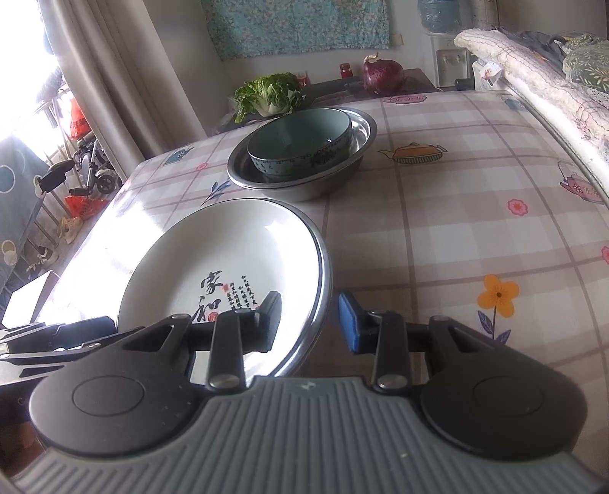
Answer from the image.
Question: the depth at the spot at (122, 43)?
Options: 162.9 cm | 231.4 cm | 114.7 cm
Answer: 114.7 cm

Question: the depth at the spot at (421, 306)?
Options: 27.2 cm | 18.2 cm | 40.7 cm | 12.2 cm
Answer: 18.2 cm

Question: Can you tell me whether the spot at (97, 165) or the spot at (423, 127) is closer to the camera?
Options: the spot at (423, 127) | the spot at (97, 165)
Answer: the spot at (423, 127)

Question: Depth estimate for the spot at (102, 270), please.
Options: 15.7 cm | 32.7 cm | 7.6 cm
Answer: 32.7 cm

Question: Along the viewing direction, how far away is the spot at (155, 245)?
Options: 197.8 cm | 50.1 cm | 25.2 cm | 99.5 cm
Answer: 25.2 cm

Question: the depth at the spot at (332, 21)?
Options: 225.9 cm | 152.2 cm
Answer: 152.2 cm

